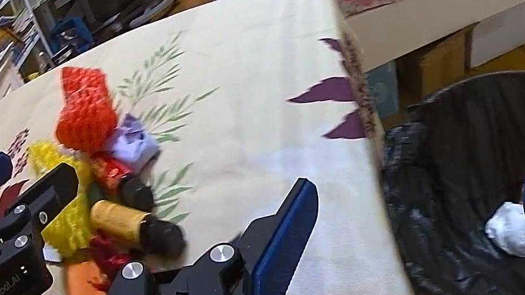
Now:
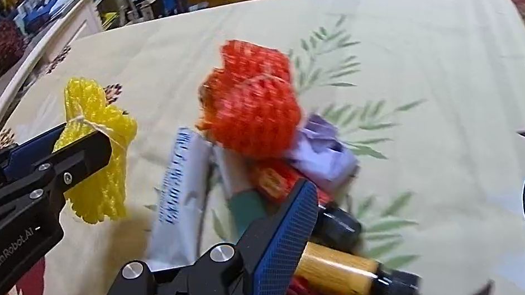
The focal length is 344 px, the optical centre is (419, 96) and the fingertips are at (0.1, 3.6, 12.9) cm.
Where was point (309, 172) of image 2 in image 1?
[120, 159]
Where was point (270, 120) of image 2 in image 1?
[85, 119]
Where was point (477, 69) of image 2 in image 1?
[269, 53]
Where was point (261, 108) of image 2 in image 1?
[78, 111]
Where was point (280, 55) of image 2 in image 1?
[98, 71]
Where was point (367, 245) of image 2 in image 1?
[158, 209]
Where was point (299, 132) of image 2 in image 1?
[118, 130]
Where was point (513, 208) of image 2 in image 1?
[267, 167]
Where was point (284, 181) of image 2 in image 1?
[106, 166]
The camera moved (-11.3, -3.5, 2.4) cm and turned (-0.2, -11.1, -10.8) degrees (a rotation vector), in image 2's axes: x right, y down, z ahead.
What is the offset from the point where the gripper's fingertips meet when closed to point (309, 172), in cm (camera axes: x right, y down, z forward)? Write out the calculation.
Same point in image 1: (120, 159)
Lens distortion: too large to triangulate
Depth ≈ 17.8 cm
Right of the camera ≈ -6.0 cm
Down from the camera ≈ 4.2 cm
Offset = (right, down, depth) - fingertips = (-6.0, 4.2, 17.8) - (0.1, 3.6, 12.9) = (-6.1, 0.6, 4.9) cm
Between the fingers? no
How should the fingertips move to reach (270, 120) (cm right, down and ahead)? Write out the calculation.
Same point in image 1: (85, 119)
Lens distortion: too large to triangulate
Depth ≈ 15.7 cm
Right of the camera ≈ -7.3 cm
Down from the camera ≈ 1.2 cm
Offset = (right, down, depth) - fingertips = (-7.3, 1.2, 15.7) - (0.1, 3.6, 12.9) = (-7.4, -2.4, 2.8) cm
Between the fingers? no
